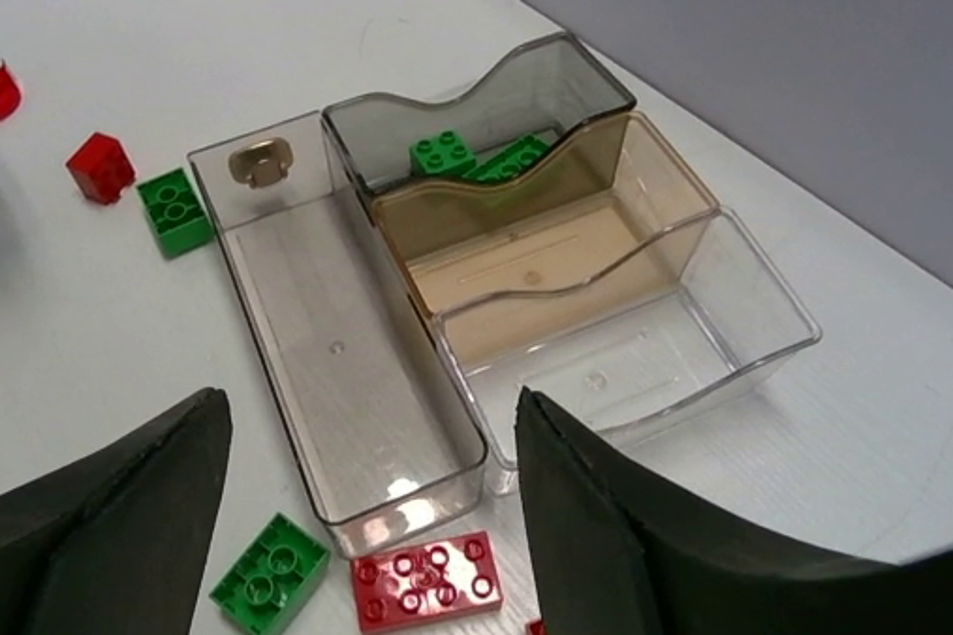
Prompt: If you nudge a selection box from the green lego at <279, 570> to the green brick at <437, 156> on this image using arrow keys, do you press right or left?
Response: right

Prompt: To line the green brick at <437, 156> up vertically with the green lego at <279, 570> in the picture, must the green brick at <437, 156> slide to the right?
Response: no

